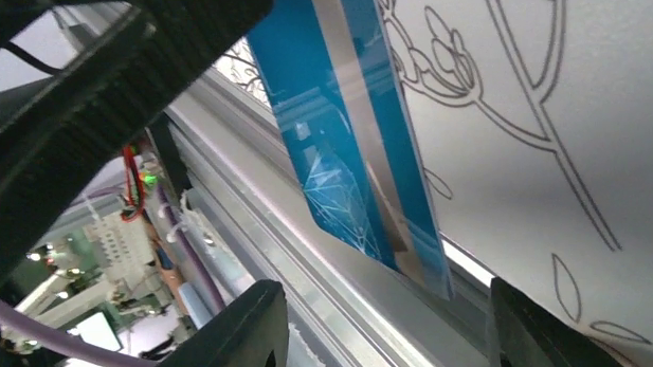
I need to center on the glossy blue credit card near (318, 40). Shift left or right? left
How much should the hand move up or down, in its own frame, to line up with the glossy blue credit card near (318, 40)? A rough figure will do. up 5cm
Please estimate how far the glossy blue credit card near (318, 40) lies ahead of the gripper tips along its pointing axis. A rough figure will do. approximately 1cm
